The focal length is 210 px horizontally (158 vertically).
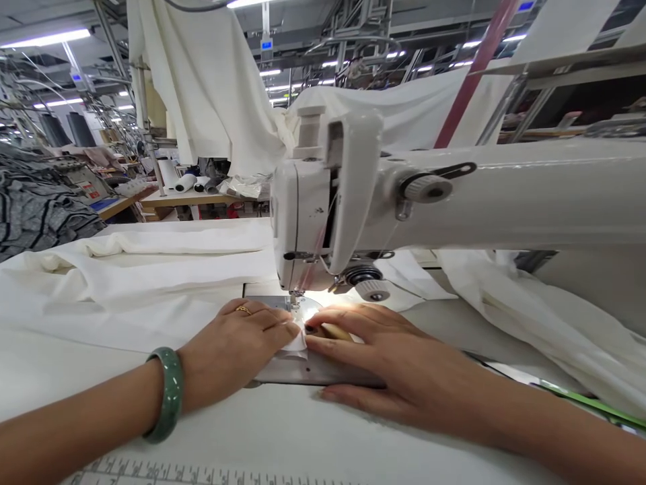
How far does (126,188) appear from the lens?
0.663 meters

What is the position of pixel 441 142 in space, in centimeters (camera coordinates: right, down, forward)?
(25.6, -31.1, 62.9)

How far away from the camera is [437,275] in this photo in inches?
14.53

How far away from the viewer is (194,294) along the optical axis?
0.250 m

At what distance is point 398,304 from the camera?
0.970ft

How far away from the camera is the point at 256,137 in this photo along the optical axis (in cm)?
74.5

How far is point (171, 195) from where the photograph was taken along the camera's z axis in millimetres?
746

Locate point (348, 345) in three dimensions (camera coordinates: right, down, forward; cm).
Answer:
(1.9, 11.6, 20.1)

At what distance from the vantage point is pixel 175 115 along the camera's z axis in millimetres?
521

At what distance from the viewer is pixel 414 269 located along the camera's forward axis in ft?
1.225

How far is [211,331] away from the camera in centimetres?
16.4

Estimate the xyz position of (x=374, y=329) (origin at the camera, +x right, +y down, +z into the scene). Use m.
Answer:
(0.040, 0.098, 0.210)
